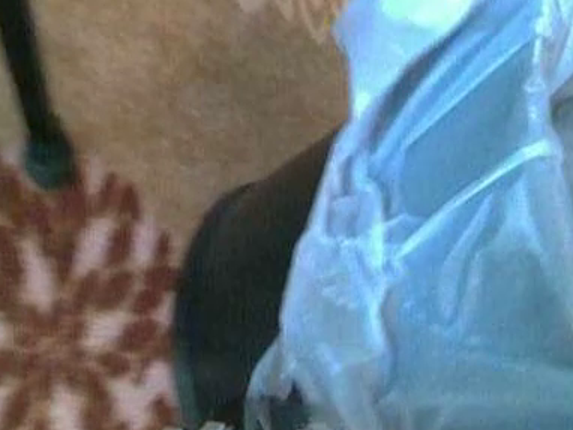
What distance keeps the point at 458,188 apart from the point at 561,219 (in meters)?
0.039

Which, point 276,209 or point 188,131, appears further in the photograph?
point 188,131

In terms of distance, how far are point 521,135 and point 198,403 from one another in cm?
23.8

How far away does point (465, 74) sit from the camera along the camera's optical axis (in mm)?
225

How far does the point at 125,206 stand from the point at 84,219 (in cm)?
3.2

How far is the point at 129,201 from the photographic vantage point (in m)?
0.355

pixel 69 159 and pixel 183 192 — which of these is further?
pixel 183 192

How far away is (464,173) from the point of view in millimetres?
218

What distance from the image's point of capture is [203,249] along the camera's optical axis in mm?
370

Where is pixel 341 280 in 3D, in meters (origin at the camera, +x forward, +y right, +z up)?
(0.231, 0.025, -0.023)

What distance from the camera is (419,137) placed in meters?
0.234

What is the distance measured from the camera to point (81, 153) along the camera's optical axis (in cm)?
33.9

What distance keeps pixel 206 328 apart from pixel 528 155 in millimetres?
218

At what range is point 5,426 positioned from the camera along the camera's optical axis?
0.266 m

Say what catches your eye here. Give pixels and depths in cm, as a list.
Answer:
- garbage bag (498, 268): 20.8 cm

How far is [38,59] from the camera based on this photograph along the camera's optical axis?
248mm

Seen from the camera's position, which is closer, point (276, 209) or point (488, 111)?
point (488, 111)

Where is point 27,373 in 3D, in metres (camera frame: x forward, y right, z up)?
(0.280, -0.159, -0.073)
